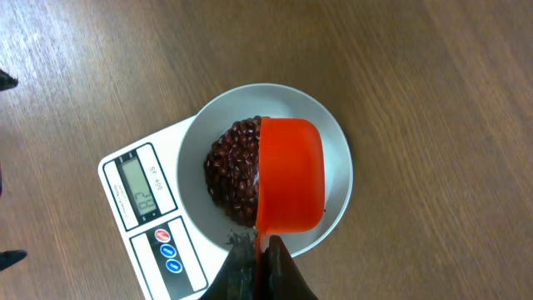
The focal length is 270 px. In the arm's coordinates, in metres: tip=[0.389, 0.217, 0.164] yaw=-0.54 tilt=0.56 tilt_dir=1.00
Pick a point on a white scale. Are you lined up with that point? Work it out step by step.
White scale: pixel (176, 259)
Spot straight below the gripper: (260, 208)
Error right in the picture: about -0.075 m
Error up in the picture: about -0.044 m
Picture right, in the arm's axes = (cos(yaw), sin(yaw)) = (cos(-0.54), sin(-0.54)) = (0.858, -0.514)
Picture up, in the arm's axes = (-sin(yaw), cos(yaw)) = (0.514, 0.858)
Move = error right * picture right + error up * picture up = -0.075 * (0.858, -0.514) + (-0.044) * (0.514, 0.858) = (-0.087, 0.001) m
Target = tip + move = (0.389, 0.217) + (-0.087, 0.001) = (0.302, 0.218) m
Length of the move = sqrt((-0.087)^2 + 0.001^2) = 0.087 m
Lined up (within 0.02 m)? 0.087 >= 0.02, so no
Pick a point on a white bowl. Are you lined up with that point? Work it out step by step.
White bowl: pixel (271, 100)
Spot straight below the gripper: (260, 208)
Error right in the picture: about 0.006 m
Error up in the picture: about 0.087 m
Picture right, in the arm's axes = (cos(yaw), sin(yaw)) = (cos(-0.54), sin(-0.54)) = (0.858, -0.514)
Picture up, in the arm's axes = (-sin(yaw), cos(yaw)) = (0.514, 0.858)
Move = error right * picture right + error up * picture up = 0.006 * (0.858, -0.514) + 0.087 * (0.514, 0.858) = (0.050, 0.072) m
Target = tip + move = (0.389, 0.217) + (0.050, 0.072) = (0.439, 0.289) m
Length of the move = sqrt(0.050^2 + 0.072^2) = 0.088 m
Lined up (within 0.02 m)? 0.088 >= 0.02, so no
